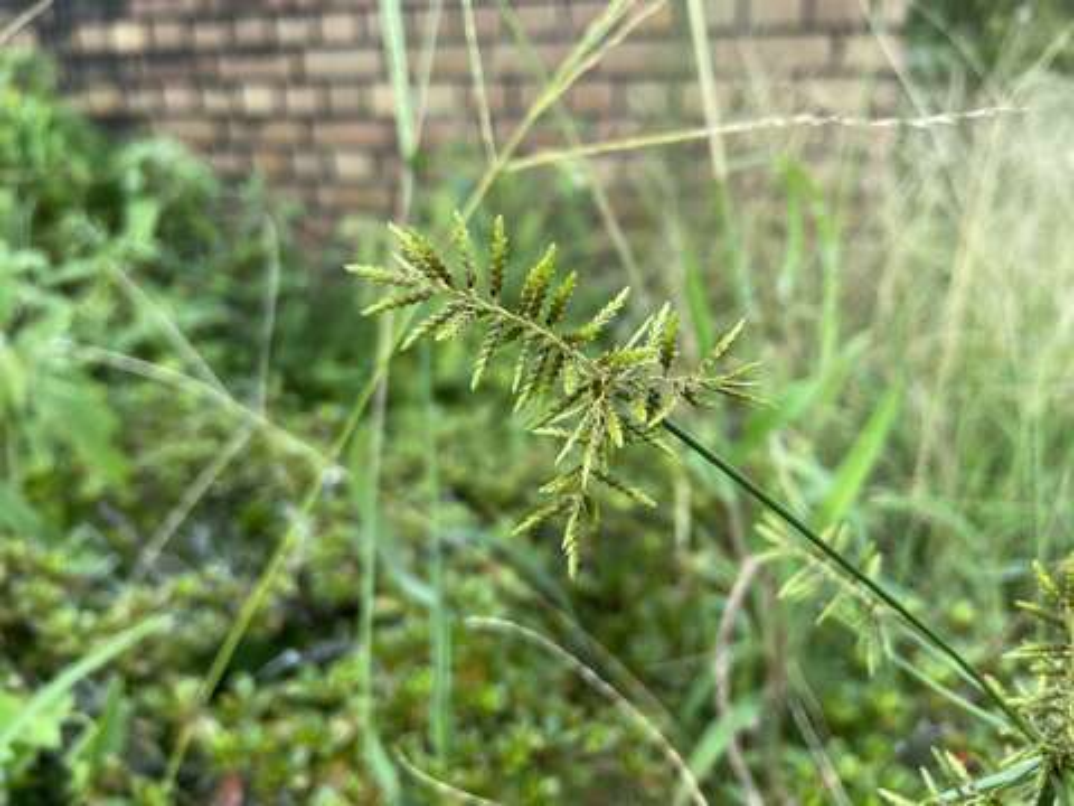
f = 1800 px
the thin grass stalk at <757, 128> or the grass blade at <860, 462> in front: thin grass stalk
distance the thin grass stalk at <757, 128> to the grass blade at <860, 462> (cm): 11
